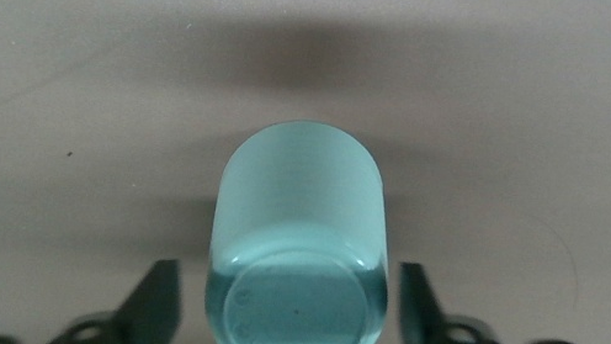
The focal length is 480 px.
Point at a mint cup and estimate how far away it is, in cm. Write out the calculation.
Location: (298, 254)
Edge pixels: (210, 252), (387, 252)
Apparent size = 387 − 210 = 177 px
Actual size ≈ 5.5 cm
Distance = focal length × actual size ÷ apparent size = 480 × 5.5 ÷ 177 = 14.9 cm
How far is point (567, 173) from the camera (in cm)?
22.3
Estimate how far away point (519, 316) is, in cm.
24.1
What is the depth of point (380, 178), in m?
0.215
